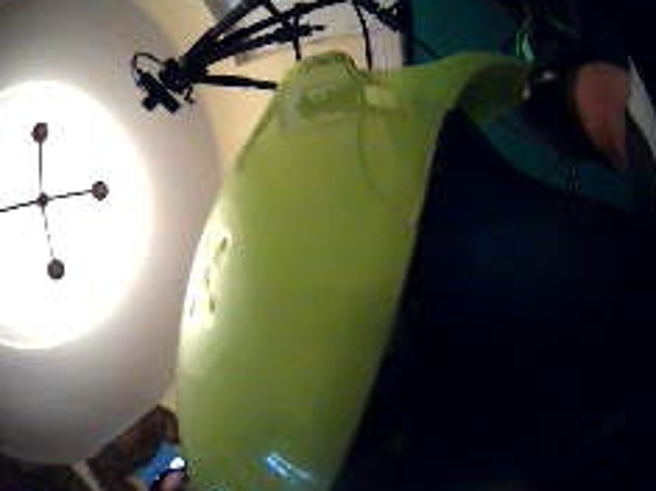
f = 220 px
Pick the farther one: the surface at <185, 272> or the surface at <129, 283>.
I think the surface at <185, 272>.
What distance is there between the surface at <171, 258> and the surface at <185, 280>?
0.47 meters or so.
The surface at <185, 272> is how far from the surface at <154, 238>?
Roughly 0.80 meters in a straight line.
Which is nearest the camera out of the surface at <154, 238> and the surface at <185, 280>?
The surface at <154, 238>, it seems.
From the camera's point of view, how much farther is the surface at <171, 258> than the surface at <143, 244>?
Estimated 0.47 meters.
